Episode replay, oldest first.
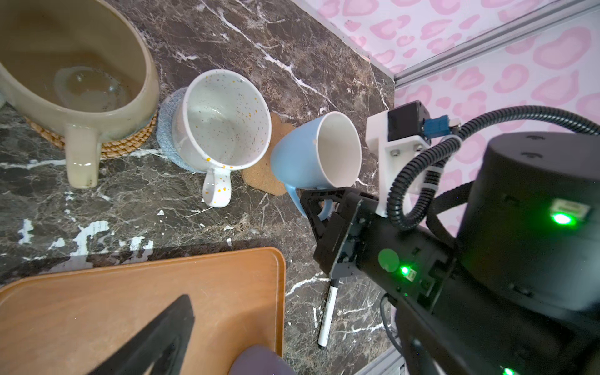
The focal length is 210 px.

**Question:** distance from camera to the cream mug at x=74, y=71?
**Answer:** Roughly 21.0 centimeters

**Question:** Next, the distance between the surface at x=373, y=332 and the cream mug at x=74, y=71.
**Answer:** Roughly 69.1 centimeters

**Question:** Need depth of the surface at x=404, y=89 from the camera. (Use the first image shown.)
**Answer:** Roughly 66.3 centimeters

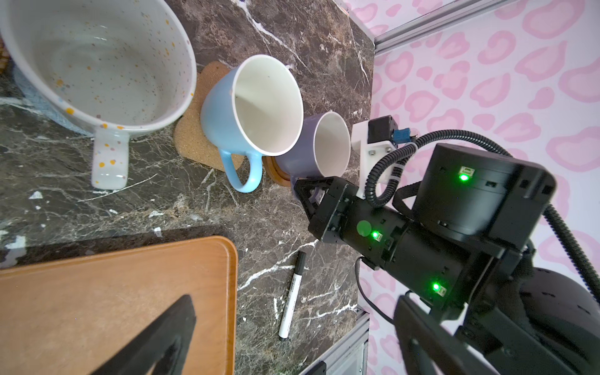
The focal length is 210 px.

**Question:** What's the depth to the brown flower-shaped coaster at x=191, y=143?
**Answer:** Roughly 24.7 centimeters

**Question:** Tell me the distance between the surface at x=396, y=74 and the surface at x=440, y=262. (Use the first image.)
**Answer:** Roughly 67.3 centimeters

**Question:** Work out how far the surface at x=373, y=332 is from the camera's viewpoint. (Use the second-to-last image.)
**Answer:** Roughly 52.4 centimeters

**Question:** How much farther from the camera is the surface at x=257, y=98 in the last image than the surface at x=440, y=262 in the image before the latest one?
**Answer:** 11.8 centimeters

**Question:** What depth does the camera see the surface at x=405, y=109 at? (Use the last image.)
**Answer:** Roughly 56.2 centimeters

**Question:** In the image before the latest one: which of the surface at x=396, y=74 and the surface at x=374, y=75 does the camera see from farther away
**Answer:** The surface at x=396, y=74

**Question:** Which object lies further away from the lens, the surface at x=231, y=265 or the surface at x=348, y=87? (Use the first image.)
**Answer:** The surface at x=348, y=87

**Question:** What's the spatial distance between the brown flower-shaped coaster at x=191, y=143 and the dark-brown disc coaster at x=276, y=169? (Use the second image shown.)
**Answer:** Roughly 12.9 centimeters

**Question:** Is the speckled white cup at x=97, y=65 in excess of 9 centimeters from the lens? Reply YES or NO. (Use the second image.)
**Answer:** YES

